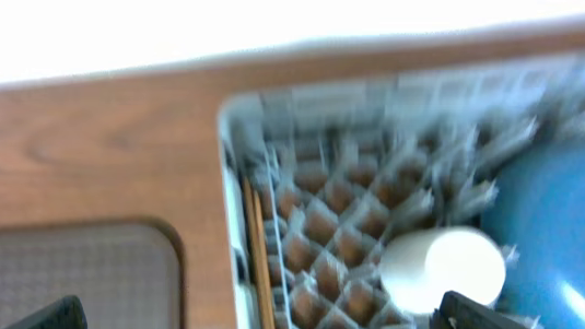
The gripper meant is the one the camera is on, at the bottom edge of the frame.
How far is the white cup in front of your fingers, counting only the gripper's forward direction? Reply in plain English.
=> To be level with the white cup, the gripper must still advance 0.147 m.
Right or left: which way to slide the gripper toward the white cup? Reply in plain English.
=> The white cup lies to the gripper's right.
